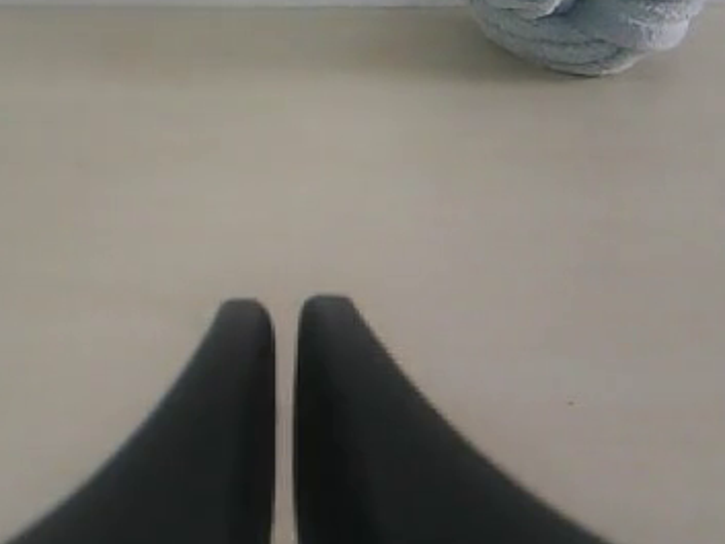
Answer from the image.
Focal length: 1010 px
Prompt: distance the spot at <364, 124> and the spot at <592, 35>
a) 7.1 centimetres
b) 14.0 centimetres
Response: b)

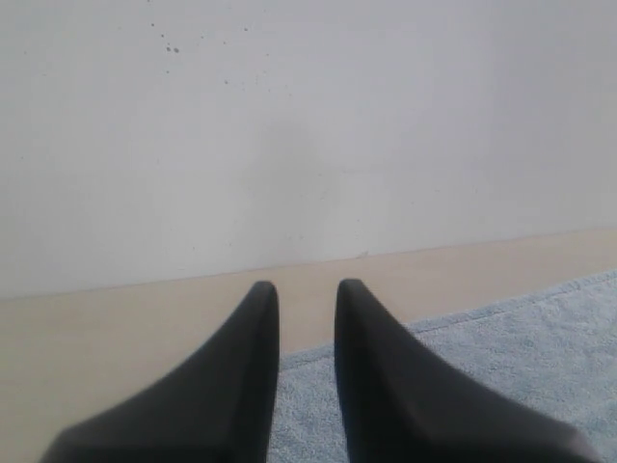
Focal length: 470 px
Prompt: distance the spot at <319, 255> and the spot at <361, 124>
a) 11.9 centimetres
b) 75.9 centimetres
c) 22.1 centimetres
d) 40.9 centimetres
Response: c)

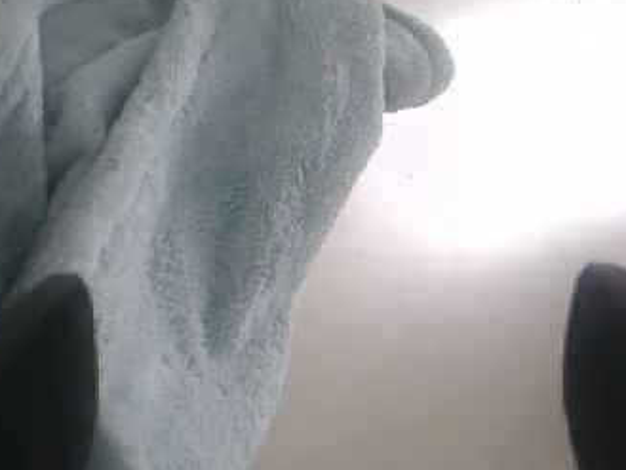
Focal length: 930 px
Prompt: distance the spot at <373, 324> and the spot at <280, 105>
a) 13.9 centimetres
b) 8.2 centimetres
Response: a)

